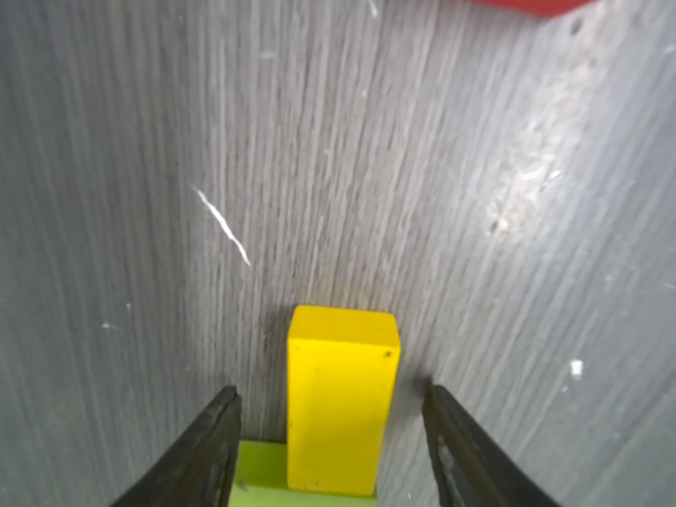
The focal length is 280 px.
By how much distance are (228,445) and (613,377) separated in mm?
123

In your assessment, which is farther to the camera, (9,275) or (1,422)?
(1,422)

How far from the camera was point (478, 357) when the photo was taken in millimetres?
92

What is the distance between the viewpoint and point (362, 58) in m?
0.061

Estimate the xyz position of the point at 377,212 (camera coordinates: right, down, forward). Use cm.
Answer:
(1.0, -1.0, 7.4)

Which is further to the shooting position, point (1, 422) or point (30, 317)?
point (1, 422)

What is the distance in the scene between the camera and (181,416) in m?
0.107

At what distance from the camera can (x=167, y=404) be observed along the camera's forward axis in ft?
0.345

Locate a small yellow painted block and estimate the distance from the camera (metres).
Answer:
(341, 407), 0.083 metres

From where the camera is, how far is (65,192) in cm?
7.4

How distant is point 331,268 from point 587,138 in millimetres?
68

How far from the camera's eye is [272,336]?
9.1 centimetres

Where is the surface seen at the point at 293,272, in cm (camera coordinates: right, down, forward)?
(-1.3, 0.5, 8.2)

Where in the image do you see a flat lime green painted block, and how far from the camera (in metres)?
(262, 470), 0.103 metres

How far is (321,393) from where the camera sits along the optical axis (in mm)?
81

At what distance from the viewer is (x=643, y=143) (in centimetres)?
6.7

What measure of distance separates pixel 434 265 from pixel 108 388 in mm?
122

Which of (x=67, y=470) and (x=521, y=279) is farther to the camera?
(x=67, y=470)

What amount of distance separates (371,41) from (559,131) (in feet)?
0.155
